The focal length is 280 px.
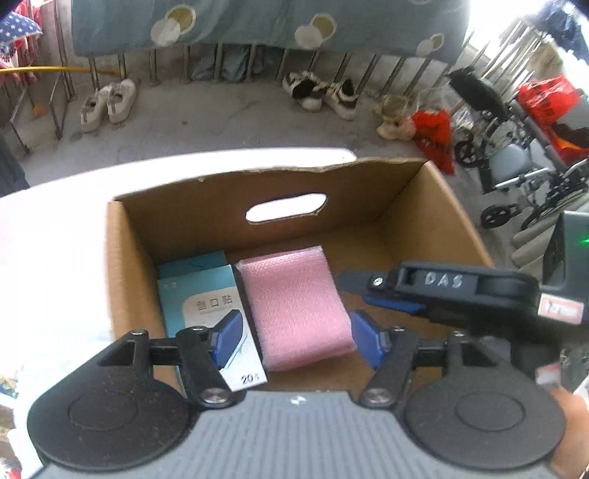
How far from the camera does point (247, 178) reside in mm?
187

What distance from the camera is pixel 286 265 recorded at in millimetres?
241

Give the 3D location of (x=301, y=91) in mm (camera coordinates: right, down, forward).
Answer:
(20, -708, 1075)

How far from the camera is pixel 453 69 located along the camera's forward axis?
3.627 ft

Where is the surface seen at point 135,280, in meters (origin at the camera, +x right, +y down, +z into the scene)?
(-0.103, 0.018, 0.155)

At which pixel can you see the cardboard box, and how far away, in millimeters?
(122,265), 134 millimeters

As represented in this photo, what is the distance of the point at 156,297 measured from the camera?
0.205 metres

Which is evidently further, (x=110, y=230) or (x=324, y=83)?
(x=324, y=83)

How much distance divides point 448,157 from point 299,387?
1402 millimetres

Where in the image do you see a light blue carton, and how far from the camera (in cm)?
(206,306), 21.4 cm

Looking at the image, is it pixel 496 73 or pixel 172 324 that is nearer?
pixel 172 324

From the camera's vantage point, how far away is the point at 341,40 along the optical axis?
92.0 centimetres

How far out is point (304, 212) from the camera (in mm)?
258

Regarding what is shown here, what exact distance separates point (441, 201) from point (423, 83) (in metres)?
1.456

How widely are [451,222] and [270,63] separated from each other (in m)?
1.205

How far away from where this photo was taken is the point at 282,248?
28.8 centimetres

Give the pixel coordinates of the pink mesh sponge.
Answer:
[294,313]

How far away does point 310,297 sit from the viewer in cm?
23.2

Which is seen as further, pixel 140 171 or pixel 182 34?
pixel 182 34

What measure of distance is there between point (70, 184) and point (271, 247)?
10.73 inches
